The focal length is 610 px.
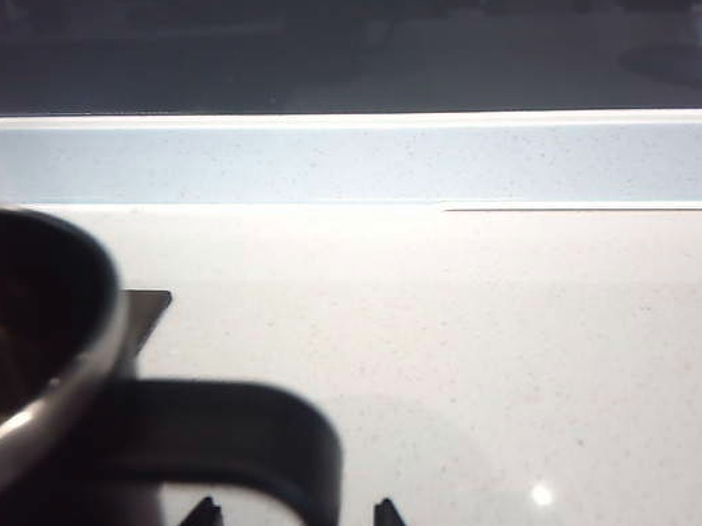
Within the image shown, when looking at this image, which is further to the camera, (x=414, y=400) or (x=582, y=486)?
(x=414, y=400)

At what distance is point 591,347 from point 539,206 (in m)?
0.138

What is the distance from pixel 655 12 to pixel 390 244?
19.3cm

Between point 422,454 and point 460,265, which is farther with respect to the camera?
point 460,265

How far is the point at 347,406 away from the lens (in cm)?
22.6

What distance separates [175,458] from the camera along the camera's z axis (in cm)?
7.3

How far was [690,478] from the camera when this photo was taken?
0.630ft

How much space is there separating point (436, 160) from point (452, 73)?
0.051 metres

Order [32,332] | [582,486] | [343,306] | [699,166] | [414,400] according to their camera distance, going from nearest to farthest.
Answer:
[32,332] < [582,486] < [414,400] < [343,306] < [699,166]

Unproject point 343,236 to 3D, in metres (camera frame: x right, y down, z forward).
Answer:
(-0.004, -0.015, 0.353)

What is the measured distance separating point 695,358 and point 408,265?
5.42 inches

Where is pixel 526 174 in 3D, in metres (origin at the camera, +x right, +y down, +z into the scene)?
(0.104, -0.053, 0.365)

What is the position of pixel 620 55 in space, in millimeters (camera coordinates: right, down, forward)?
(153, -117, 351)

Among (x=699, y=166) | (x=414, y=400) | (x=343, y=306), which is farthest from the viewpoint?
(x=699, y=166)

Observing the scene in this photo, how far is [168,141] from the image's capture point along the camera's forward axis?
37.1 centimetres

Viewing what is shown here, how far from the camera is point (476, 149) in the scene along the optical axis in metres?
0.360

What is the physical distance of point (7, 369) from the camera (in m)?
0.122

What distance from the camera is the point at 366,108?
37.3 cm

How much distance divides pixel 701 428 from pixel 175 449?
202 mm

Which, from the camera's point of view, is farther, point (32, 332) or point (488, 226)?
point (488, 226)

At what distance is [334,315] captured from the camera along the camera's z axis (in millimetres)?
281

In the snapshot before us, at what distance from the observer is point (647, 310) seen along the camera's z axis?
0.913 feet

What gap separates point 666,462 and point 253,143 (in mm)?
271
